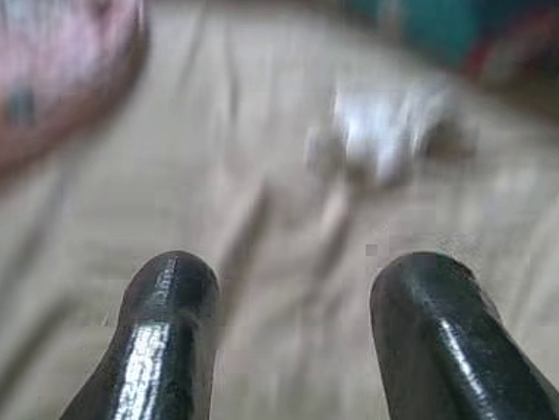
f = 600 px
For the spot at pixel (57,53) and the spot at pixel (461,141), how much farther from the camera is the first? Round it.

Roughly 13 centimeters

does the white cloth at (388,133) exceed 140 centimeters in distance from the camera

No

Distance of the spot at pixel (286,255) from the lens? Round it.

Roughly 54 centimeters

How far does the camera sit from the spot at pixel (553,294)? Round it.

Roughly 39 centimeters

Give me the depth of the spot at pixel (129,40). Round it.

Roughly 81 centimeters

Give the depth of the spot at pixel (205,177) relative to the camera. Round it.

Roughly 63 centimeters

is the camera less than 10 centimeters away from the spot at pixel (109,417)

Yes

